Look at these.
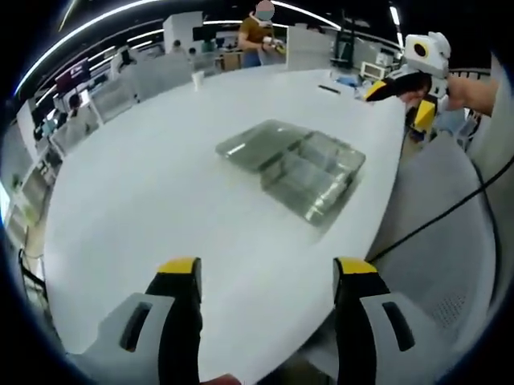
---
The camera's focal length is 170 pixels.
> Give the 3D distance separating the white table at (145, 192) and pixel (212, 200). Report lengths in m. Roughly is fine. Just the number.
0.15
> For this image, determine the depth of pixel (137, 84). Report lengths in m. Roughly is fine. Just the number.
0.74
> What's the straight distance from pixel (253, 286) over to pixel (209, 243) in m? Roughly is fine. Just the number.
0.08
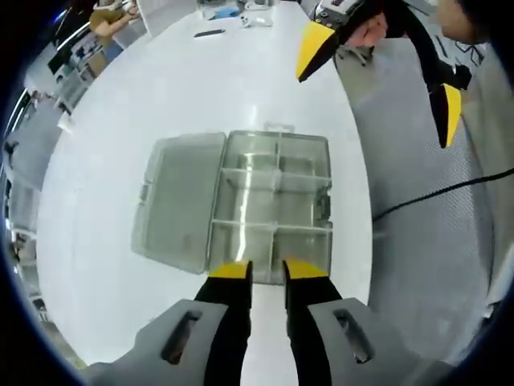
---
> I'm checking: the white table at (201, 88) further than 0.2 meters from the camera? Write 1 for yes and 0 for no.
1
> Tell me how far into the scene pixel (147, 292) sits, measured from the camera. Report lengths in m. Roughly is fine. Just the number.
0.17
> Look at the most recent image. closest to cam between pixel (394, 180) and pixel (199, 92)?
pixel (394, 180)
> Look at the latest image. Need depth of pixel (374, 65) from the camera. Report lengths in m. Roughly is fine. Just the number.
1.73
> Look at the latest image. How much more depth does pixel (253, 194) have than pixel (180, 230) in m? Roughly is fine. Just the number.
0.04
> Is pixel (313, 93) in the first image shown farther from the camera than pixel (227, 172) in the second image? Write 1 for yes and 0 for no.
1
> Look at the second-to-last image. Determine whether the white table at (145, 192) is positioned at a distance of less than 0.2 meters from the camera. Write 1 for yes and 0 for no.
0
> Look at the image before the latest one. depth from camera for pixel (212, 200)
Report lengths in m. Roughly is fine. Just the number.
0.26
